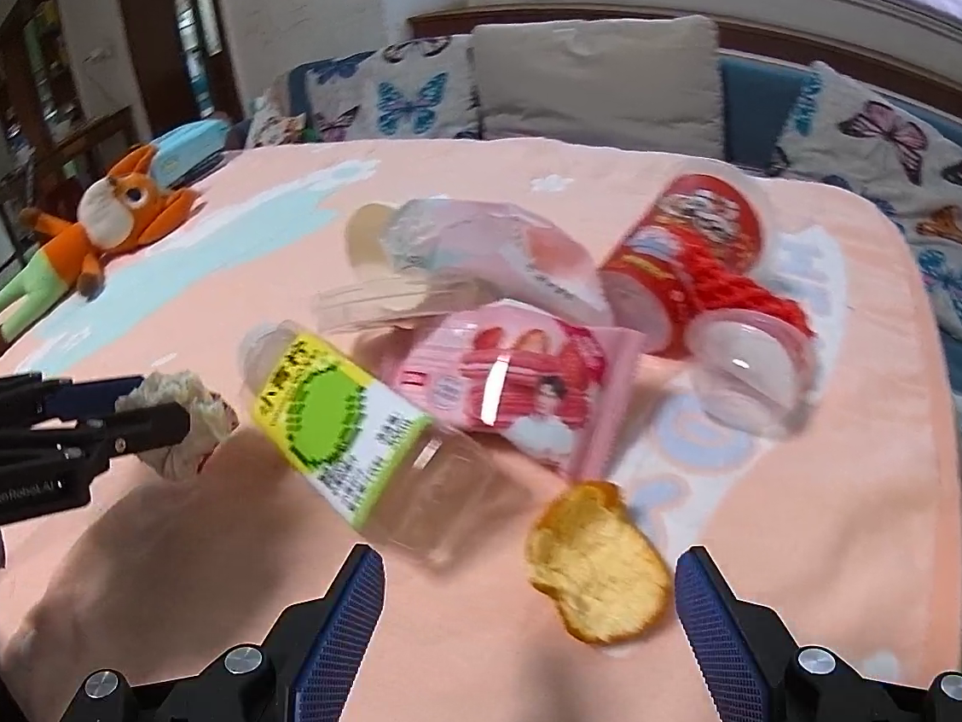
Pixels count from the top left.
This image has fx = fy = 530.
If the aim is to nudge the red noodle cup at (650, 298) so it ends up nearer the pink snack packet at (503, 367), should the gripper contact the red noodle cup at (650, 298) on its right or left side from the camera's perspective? right
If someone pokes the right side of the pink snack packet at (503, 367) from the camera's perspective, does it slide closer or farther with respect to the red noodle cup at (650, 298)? farther
